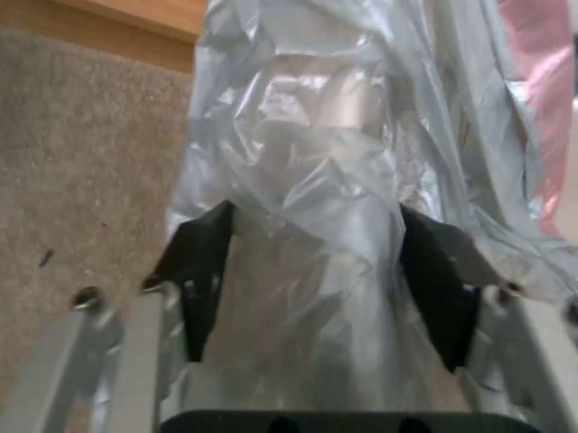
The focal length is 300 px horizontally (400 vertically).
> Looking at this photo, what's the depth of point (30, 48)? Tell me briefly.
Roughly 33.6 cm from the viewpoint.
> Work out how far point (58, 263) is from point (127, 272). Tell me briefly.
I'd say 6.4 cm.
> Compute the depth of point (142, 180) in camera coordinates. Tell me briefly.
Its depth is about 34.1 cm.
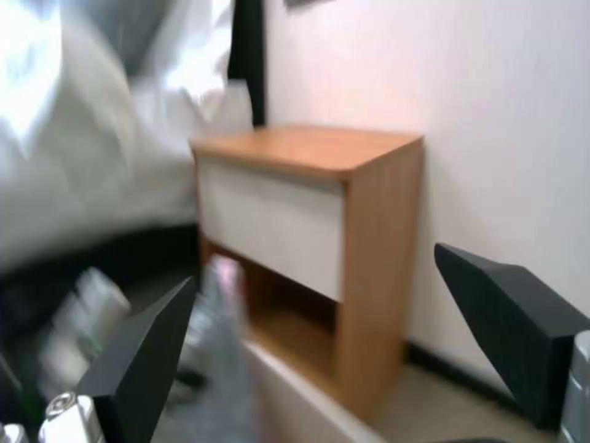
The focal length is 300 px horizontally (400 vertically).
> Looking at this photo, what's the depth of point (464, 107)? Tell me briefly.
Roughly 58.6 cm from the viewpoint.
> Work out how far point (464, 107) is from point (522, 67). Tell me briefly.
I'd say 10.0 cm.
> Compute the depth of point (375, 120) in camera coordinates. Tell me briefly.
Its depth is about 71.0 cm.
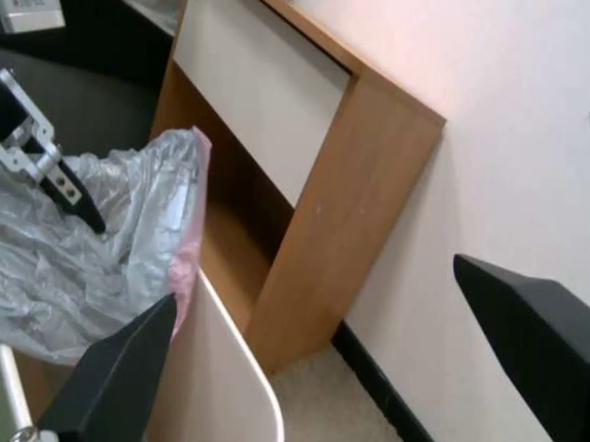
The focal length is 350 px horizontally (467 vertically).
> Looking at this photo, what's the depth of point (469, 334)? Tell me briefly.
Roughly 62.3 cm from the viewpoint.
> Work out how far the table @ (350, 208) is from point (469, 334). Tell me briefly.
I'd say 29.4 cm.
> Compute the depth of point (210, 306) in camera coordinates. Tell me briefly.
Its depth is about 28.1 cm.
